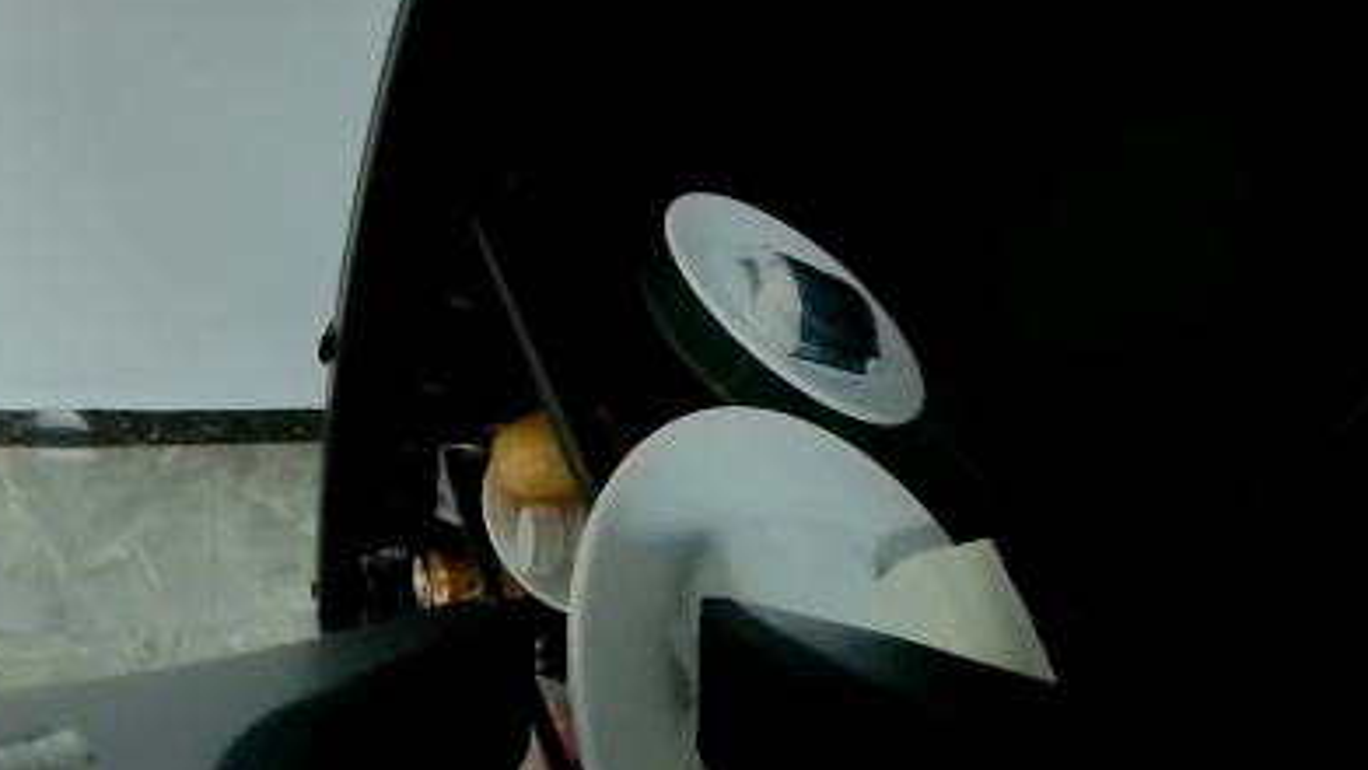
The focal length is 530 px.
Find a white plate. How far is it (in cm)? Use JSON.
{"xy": [708, 229], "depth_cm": 24.9}
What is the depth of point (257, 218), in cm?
46.8
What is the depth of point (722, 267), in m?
0.234
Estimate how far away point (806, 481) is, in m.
0.134
